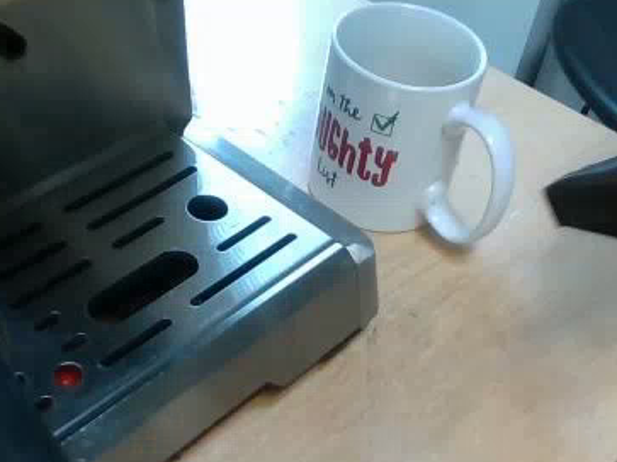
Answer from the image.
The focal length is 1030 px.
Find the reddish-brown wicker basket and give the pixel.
I can't spot any reddish-brown wicker basket.

